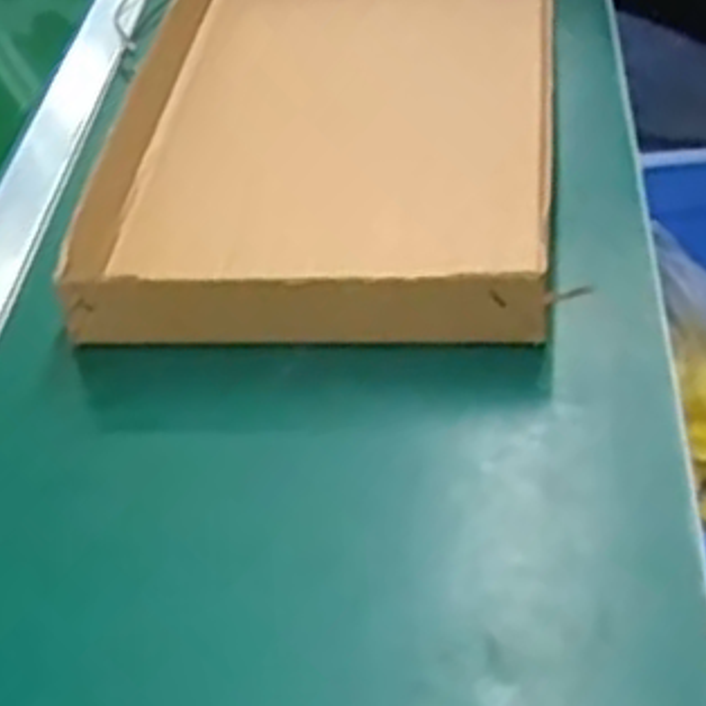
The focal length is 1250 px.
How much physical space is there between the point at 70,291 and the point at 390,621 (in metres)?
0.243

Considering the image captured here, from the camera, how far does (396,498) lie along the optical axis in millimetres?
552

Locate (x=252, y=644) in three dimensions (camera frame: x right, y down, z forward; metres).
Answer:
(-0.040, 0.117, 0.503)

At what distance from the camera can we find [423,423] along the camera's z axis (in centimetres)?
58.4

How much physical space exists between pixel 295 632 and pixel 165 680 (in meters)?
0.055

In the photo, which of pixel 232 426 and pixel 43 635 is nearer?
pixel 43 635

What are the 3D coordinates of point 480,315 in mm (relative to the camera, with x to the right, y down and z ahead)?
(61, -18, 605)

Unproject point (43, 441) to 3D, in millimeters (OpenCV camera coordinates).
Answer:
(-150, 43, 605)

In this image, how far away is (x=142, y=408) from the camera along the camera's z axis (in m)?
0.610

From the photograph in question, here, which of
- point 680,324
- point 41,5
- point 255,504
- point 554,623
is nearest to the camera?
point 554,623

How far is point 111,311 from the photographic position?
63.3 centimetres

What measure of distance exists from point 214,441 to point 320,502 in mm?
65

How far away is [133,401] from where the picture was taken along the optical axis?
0.615 m

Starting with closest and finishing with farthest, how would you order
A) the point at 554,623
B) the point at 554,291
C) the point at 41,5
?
the point at 554,623 < the point at 554,291 < the point at 41,5

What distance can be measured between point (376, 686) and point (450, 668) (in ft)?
0.096

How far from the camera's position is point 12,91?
3.669ft

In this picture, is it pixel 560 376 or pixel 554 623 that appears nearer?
pixel 554 623

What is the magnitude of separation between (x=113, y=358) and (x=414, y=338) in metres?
0.155

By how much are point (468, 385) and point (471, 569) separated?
4.33 inches

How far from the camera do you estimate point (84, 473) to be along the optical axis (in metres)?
0.589

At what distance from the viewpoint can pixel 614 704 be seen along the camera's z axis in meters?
0.467

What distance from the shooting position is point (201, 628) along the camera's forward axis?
514 mm

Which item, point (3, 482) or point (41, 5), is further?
point (41, 5)
